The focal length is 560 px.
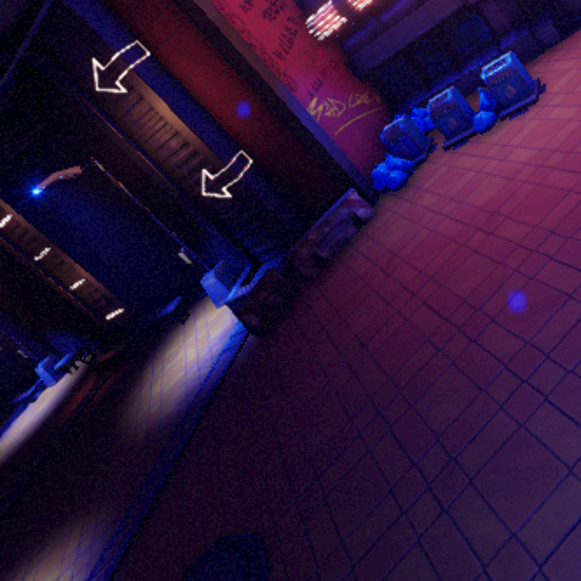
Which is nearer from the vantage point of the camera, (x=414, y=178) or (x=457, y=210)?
(x=457, y=210)

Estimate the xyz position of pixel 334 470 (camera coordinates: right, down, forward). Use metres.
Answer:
(0.72, 2.58, 8.91)

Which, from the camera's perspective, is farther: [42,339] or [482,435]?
[42,339]

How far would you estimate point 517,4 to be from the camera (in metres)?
13.5

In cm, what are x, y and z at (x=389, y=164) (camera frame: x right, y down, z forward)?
(269, -340, 1441)

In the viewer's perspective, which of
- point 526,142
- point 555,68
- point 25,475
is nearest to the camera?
point 526,142

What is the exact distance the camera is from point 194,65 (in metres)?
14.0

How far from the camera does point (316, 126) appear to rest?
14.2m

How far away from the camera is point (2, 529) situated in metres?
18.2

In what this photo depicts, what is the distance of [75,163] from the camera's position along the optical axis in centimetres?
1840

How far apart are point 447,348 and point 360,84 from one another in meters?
10.7

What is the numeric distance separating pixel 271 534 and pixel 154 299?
14.6m

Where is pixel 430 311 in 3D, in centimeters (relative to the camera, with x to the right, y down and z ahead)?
(247, 32, 973)

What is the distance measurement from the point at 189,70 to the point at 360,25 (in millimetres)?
5457

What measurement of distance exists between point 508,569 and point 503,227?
18.7 ft

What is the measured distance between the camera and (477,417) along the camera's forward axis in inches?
291

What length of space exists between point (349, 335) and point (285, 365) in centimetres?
183

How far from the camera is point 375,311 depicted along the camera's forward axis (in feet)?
36.4

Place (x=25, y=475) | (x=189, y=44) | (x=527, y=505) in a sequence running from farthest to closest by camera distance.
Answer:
(x=25, y=475)
(x=189, y=44)
(x=527, y=505)

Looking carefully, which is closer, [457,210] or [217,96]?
[457,210]

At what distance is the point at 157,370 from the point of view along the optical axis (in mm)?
18270

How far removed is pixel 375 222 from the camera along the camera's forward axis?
14058 millimetres

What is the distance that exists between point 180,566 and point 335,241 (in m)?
7.52
